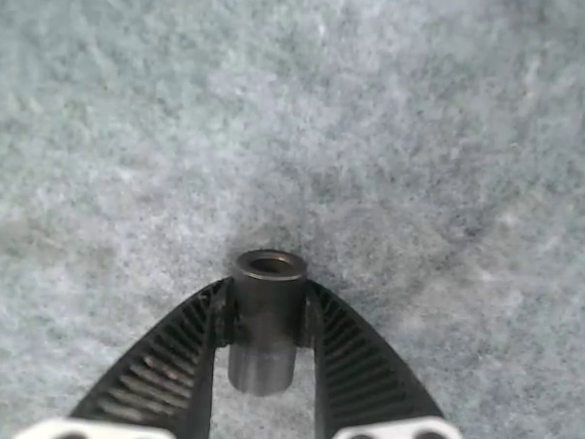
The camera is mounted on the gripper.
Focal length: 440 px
distance point [551, 415] to the dark sleeve at [264, 338] (mm)	96
sensor-to-dark sleeve at [264, 338] distance (mm)	110
the grey carpet at [414, 133] depth estimate (mm)	108
Euclidean distance the grey carpet at [414, 133] to point [56, 305] (mm)	106
